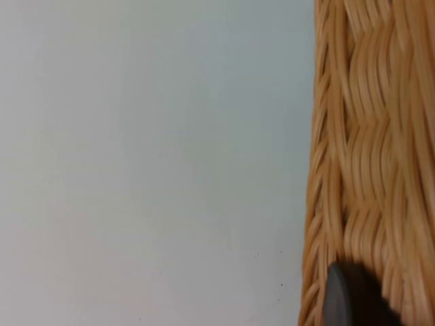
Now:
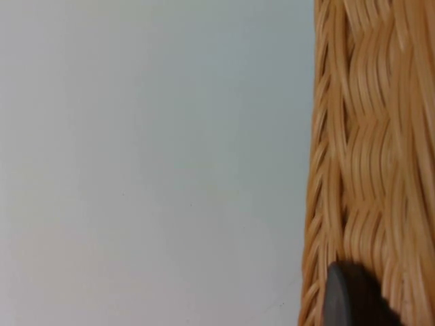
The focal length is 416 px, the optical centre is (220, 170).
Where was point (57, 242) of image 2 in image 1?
[15, 194]
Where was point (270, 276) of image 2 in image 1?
[243, 226]
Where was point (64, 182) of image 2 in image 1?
[19, 131]
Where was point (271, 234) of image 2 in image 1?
[244, 184]
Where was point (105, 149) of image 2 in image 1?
[63, 95]
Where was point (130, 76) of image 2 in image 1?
[88, 14]
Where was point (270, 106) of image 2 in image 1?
[242, 50]
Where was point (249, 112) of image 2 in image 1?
[219, 56]
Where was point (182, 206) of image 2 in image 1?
[150, 156]
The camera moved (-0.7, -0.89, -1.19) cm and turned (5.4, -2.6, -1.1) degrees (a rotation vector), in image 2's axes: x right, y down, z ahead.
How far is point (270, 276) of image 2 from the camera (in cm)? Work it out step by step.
Same point in image 1: (243, 226)
Lens distortion: small
Without the rotation = (243, 226) rotated by (-5.4, 2.6, 1.1) degrees = (261, 267)
Disparity in x = 261 - 270 = -9 px, too small to triangulate
Depth ≈ 28.5 cm
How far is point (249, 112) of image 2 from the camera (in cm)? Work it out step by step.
Same point in image 1: (219, 56)
Lens distortion: small
Without the rotation = (219, 56) rotated by (-5.4, 2.6, 1.1) degrees = (239, 97)
Disparity in y = 97 - 112 = -15 px
Pixels from centre = 97 - 170 = -73 px
Depth = (focal length · move down - pixels from centre · move ahead) / disparity = (416 · (-0.89) - (-73) · (-1.19)) / (-15) = (-370.24 - 86.87) / (-15) = -457.11 / (-15) = 30.5 cm
